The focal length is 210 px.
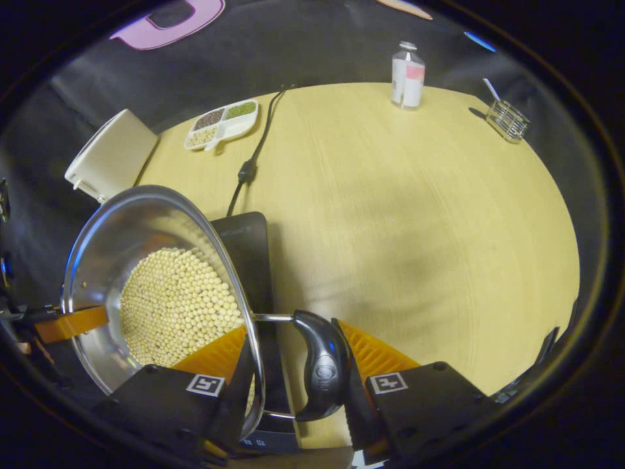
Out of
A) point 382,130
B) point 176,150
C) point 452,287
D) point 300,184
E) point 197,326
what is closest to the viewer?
point 197,326

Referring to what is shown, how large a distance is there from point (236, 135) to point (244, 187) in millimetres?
129

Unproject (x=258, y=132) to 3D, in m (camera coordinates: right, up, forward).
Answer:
(-0.093, 0.211, 0.331)

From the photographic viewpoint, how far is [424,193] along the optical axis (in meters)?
0.246

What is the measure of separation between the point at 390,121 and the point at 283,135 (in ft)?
0.647

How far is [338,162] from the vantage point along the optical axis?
0.919ft

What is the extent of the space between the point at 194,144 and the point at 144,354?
39.6 centimetres

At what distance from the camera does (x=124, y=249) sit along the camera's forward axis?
0.557ft

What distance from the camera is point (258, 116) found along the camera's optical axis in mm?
360

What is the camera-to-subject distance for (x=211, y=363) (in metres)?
0.075

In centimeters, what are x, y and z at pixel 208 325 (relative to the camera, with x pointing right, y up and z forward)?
(-8.9, -9.0, 15.1)

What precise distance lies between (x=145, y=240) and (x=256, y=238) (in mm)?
132

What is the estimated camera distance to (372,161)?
27.5cm

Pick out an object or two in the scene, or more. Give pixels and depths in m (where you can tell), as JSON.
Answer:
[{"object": "wire basket", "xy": [507, 120]}, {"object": "small bottle", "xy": [407, 75]}, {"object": "pot", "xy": [156, 287], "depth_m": 0.171}]

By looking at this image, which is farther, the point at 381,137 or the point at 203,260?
the point at 381,137

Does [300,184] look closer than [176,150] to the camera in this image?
Yes

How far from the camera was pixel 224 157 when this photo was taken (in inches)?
12.27

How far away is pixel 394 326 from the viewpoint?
0.185 metres
